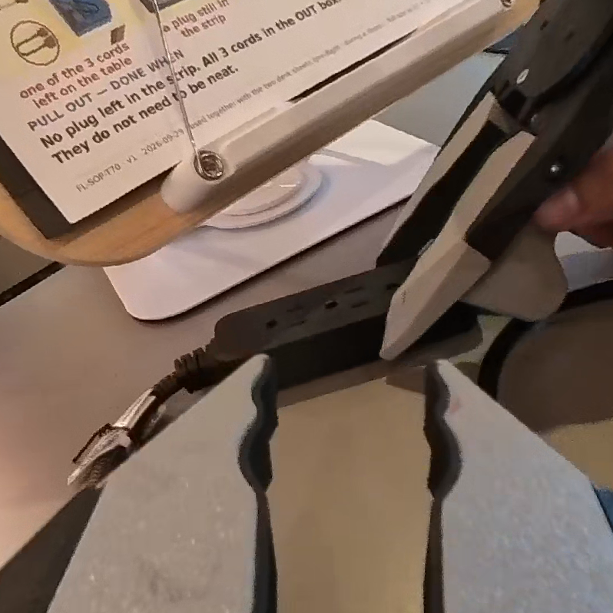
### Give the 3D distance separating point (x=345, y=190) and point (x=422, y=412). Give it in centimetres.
Close to 20.8 centimeters.

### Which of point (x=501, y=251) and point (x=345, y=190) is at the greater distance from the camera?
Farther: point (x=345, y=190)

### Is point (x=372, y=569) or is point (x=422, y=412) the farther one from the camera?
Point (x=422, y=412) is more distant.

